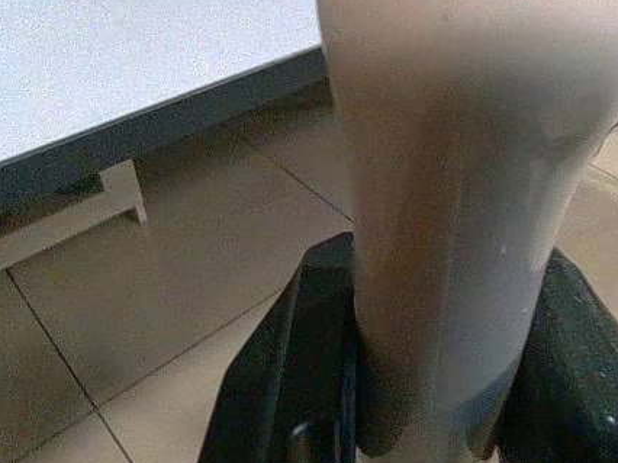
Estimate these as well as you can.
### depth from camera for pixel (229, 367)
68 millimeters.

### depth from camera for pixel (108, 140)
179 millimeters.

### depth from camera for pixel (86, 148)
176 millimeters.

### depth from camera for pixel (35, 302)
989 millimeters.

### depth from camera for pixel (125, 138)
182 millimeters.

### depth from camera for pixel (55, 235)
1013 millimeters.

